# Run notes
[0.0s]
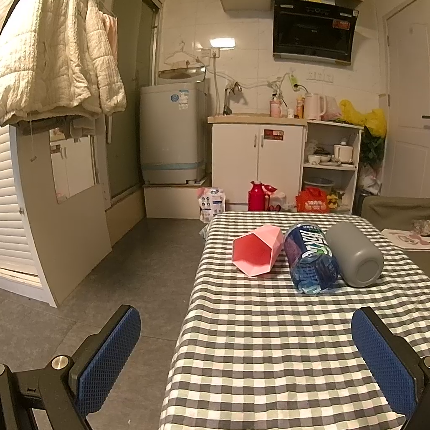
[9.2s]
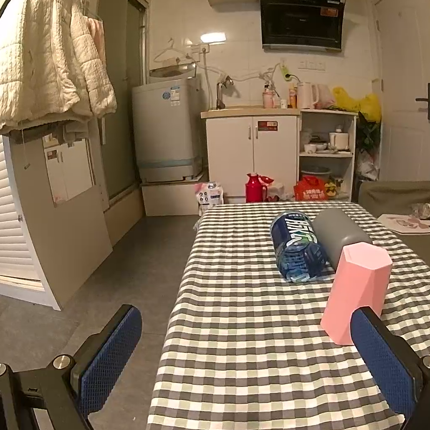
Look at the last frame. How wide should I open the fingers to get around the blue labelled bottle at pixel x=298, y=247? about 2 inches
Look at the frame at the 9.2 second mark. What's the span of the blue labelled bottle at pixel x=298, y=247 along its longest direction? about 4 inches
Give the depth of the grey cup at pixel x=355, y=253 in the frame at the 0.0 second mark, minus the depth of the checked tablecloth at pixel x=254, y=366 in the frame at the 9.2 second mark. 4 inches
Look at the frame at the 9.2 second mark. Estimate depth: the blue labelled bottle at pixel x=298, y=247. about 13 inches
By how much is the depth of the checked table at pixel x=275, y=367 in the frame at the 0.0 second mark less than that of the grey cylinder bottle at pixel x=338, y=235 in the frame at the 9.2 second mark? 5 inches
